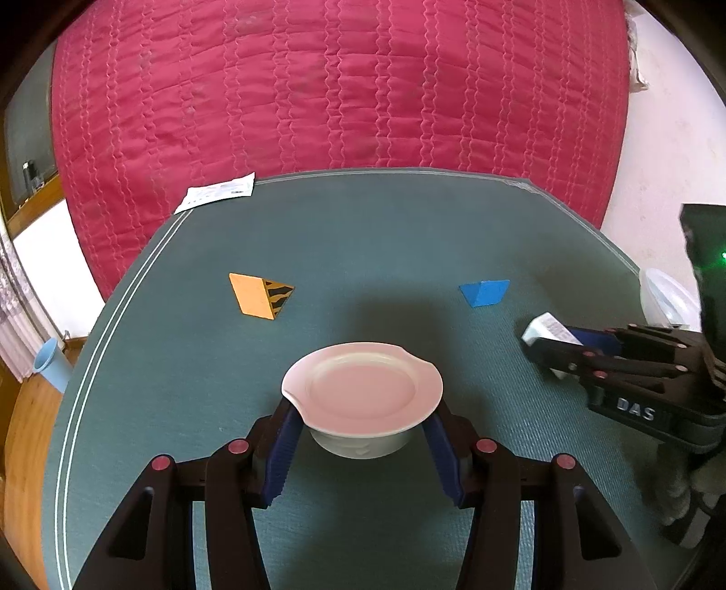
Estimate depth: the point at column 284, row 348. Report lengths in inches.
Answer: 7.4
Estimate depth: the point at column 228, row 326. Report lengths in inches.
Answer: 7.9
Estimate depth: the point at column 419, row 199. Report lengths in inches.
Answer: 15.1
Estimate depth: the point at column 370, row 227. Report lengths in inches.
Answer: 12.4
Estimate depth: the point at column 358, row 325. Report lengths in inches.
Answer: 8.0
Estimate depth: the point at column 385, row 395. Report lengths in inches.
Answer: 4.3
